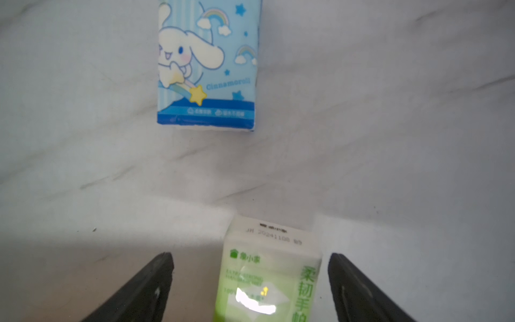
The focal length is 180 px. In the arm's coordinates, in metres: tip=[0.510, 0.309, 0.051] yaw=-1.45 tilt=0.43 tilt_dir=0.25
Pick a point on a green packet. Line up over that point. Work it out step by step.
Green packet: pixel (272, 255)
Where the gripper would land: (252, 262)
Error right in the picture ~ 0.011 m
Error up in the picture ~ 0.004 m
Picture right, in the arm's axes = (cos(yaw), sin(yaw)) = (cos(-1.45), sin(-1.45)) = (0.121, -0.993)
Picture up, in the arm's axes = (-sin(yaw), cos(yaw)) = (0.993, 0.121)
Move = error right * picture right + error up * picture up = 0.011 * (0.121, -0.993) + 0.004 * (0.993, 0.121) = (0.005, -0.010) m
Goal = tip + move = (0.510, 0.309) + (0.005, -0.010) = (0.515, 0.299) m
Length of the move = sqrt(0.005**2 + (-0.010)**2) = 0.011 m
Lined up already (within 0.02 m)? 0.011 < 0.02, so yes
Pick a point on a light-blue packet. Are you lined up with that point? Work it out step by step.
Light-blue packet: pixel (208, 30)
Where the gripper would land: (252, 262)
Error right in the picture ~ -0.022 m
Error up in the picture ~ 0.108 m
Picture right, in the arm's axes = (cos(yaw), sin(yaw)) = (cos(-1.45), sin(-1.45)) = (0.121, -0.993)
Picture up, in the arm's axes = (-sin(yaw), cos(yaw)) = (0.993, 0.121)
Move = error right * picture right + error up * picture up = -0.022 * (0.121, -0.993) + 0.108 * (0.993, 0.121) = (0.105, 0.035) m
Goal = tip + move = (0.510, 0.309) + (0.105, 0.035) = (0.615, 0.344) m
Length of the move = sqrt(0.105**2 + 0.035**2) = 0.111 m
Lined up (within 0.02 m)? 0.111 >= 0.02, so no
